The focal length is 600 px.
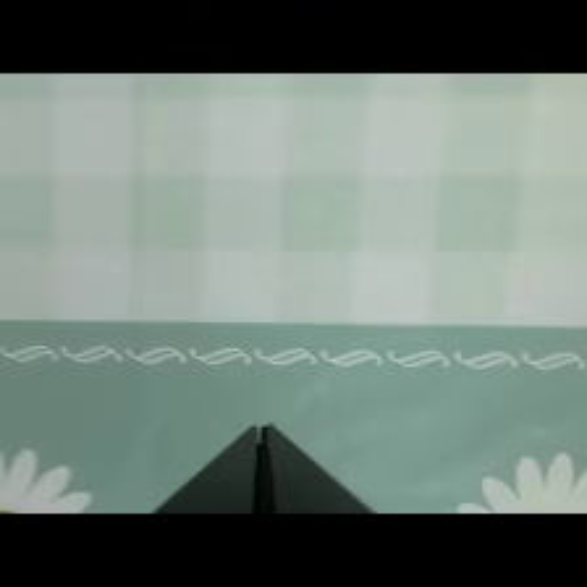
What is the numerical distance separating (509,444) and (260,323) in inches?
6.28

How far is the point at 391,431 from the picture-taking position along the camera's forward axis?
1.139 ft

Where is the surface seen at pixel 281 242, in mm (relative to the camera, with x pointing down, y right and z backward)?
(-46, 15, -331)

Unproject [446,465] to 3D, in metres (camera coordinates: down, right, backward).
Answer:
(0.081, 0.112, -0.349)

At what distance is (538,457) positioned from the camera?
347mm

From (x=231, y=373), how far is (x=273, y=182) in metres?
0.11

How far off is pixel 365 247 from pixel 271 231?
52 mm

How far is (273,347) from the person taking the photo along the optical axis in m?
0.34

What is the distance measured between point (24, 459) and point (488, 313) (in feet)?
0.92

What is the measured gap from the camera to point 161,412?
35.0 cm

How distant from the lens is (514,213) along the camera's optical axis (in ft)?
1.05

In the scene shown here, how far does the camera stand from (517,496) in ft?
1.15

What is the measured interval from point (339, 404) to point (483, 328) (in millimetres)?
91

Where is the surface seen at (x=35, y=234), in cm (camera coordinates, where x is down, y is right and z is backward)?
(-5.1, -12.3, -33.6)

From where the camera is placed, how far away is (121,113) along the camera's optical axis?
323 millimetres

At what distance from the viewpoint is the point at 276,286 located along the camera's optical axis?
33.5 cm

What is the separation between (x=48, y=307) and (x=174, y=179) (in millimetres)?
103

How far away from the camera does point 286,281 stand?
13.18 inches
